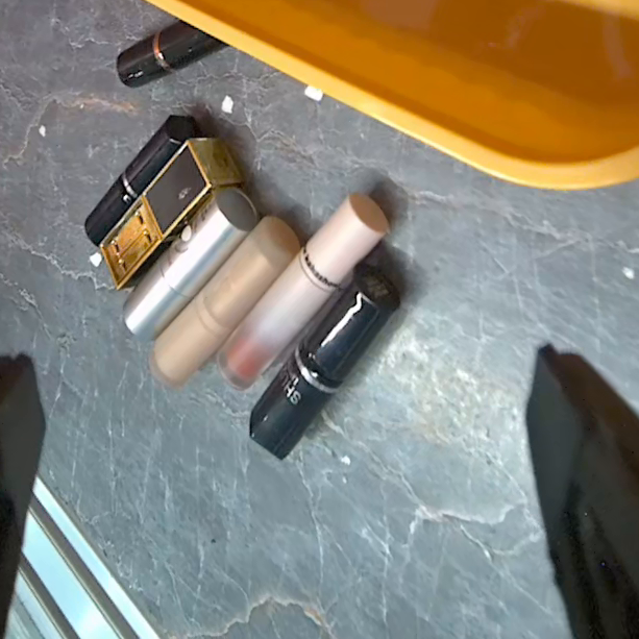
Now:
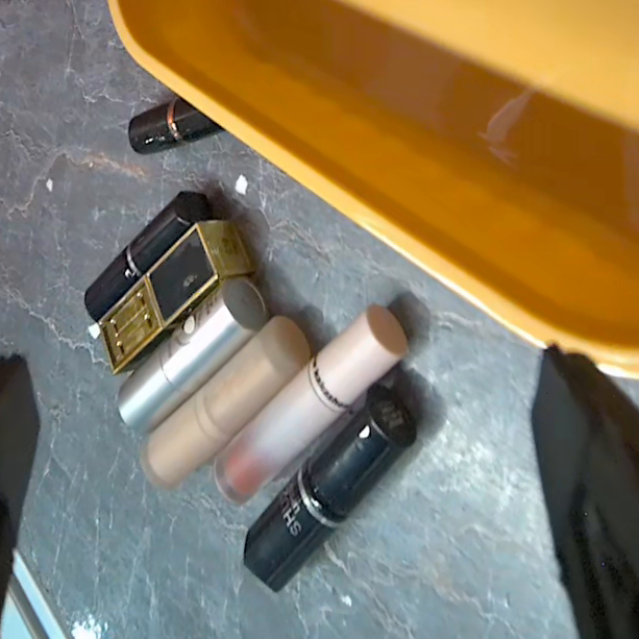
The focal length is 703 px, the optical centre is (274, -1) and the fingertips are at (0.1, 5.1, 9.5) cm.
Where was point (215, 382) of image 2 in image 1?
[214, 282]
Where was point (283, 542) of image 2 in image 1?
[284, 411]
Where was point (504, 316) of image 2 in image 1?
[469, 156]
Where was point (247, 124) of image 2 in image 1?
[237, 30]
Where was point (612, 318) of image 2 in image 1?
[559, 149]
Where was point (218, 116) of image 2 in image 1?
[210, 26]
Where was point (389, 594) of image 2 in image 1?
[383, 447]
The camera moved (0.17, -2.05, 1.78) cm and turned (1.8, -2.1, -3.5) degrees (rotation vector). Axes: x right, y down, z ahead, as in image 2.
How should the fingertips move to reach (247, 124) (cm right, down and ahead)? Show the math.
Match in image 1: (237, 30)
Lens distortion: small
Without the rotation = (237, 30) rotated by (-1.8, 2.1, 3.5) degrees = (260, 51)
Shift in y = 51 - 124 = -73 px
Pixels from centre = 51 - (-1) = 52 px
Depth = (focal length * move down - pixels from centre * move ahead) / shift = (703 * (-2.05) - 52 * 1.78) / (-73) = (-1441.15 - 92.56) / (-73) = -1533.71 / (-73) = 21.0 cm
Right of the camera: about -0.8 cm
Down from the camera: about 3.5 cm
From the fingertips = (right, down, depth) - fingertips = (-0.8, 3.5, 21.0) - (0.1, 5.1, 9.5) = (-0.9, -1.6, 11.5) cm
If I closed now, would that point be between the fingertips? no
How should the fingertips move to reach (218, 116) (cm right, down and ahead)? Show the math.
Match in image 1: (210, 26)
Lens distortion: small, but non-square pixels can throw off triangulation
Depth by eye: about 22.5 cm
Right of the camera: about -1.8 cm
Down from the camera: about 3.5 cm
From the fingertips = (right, down, depth) - fingertips = (-1.8, 3.5, 22.5) - (0.1, 5.1, 9.5) = (-1.9, -1.6, 13.0) cm
If I closed now, would that point be between the fingertips? no
